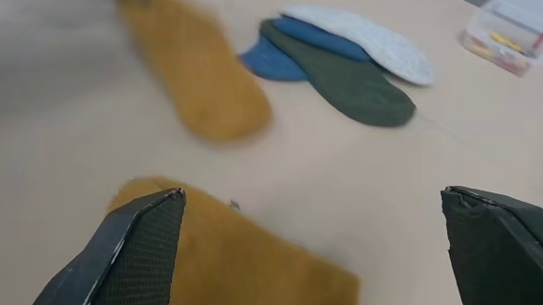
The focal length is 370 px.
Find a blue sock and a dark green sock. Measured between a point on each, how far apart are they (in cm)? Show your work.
Blue sock: pixel (295, 28), depth ≈ 36.3 cm
Dark green sock: pixel (355, 88), depth ≈ 34.3 cm
Gap across the image ≈ 8.4 cm
Depth gap = 36.3 − 34.3 = 2.0 cm
Distance = √(gap across the image² + depth gap²) = √(8.4² + 2.0²) = 8.6 cm
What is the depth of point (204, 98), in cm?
28.8
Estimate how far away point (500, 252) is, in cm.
7.1
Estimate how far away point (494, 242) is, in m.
0.073
